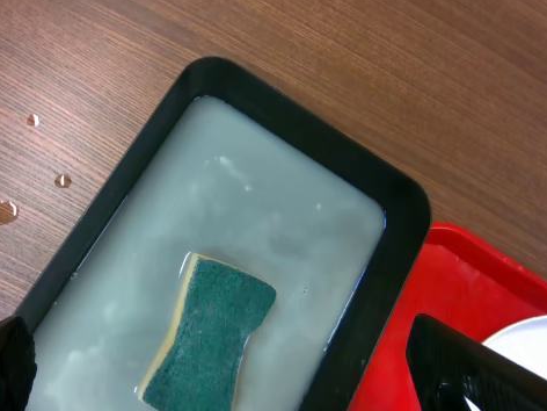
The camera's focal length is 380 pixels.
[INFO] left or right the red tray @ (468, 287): Right
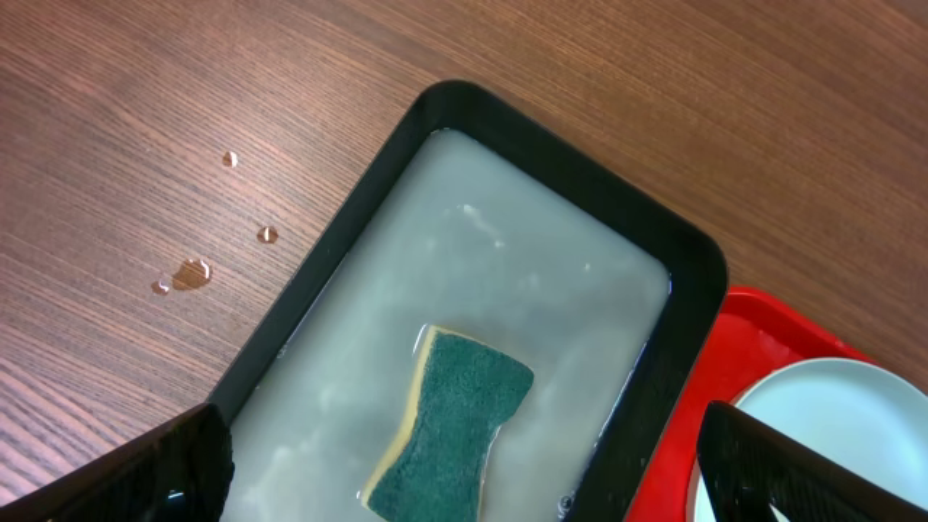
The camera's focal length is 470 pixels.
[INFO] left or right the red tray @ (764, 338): Right
